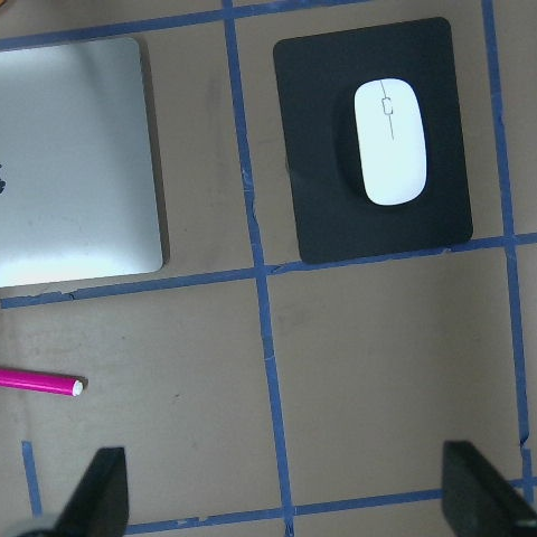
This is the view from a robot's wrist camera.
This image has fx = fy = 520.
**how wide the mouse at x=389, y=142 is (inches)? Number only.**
2.3

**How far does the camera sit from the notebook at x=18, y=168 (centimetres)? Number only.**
48.5

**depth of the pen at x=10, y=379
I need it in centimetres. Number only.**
49.7

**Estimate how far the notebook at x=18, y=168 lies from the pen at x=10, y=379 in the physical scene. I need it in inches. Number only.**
7.9

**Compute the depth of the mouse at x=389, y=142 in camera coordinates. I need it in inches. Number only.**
18.2

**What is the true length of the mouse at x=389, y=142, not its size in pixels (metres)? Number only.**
0.112

